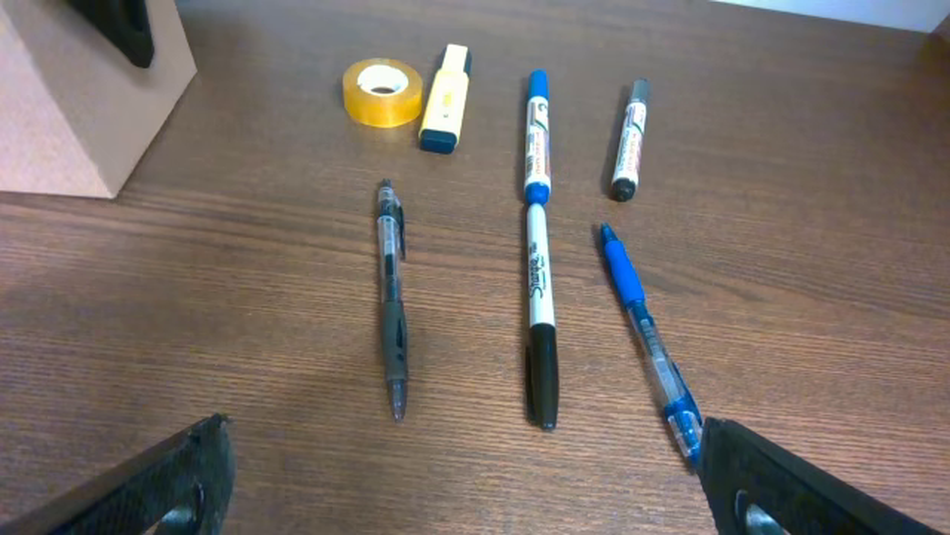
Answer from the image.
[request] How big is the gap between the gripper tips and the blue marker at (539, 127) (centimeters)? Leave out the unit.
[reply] 26.8
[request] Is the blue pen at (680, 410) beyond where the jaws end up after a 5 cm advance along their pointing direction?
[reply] Yes.
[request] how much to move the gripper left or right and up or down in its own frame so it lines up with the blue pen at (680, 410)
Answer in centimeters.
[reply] 9.5 right / 7.9 down
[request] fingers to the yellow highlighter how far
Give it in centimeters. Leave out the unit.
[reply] 24.9
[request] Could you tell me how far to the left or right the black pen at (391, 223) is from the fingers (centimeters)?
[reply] 4.5 left
